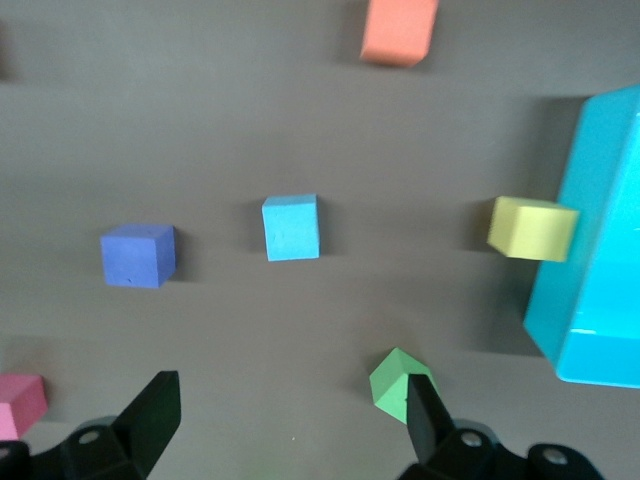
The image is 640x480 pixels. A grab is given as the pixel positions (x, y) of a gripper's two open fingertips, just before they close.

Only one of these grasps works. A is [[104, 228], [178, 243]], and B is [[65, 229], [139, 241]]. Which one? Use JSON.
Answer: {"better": "A", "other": "finger_hits_object"}

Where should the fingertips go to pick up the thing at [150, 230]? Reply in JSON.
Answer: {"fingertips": [[125, 221], [166, 284]]}

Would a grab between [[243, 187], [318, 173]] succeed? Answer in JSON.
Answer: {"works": false, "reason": "misses"}

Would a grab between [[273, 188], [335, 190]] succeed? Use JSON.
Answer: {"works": false, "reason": "slips"}

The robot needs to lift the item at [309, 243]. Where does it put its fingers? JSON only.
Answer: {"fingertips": [[260, 229], [326, 223]]}

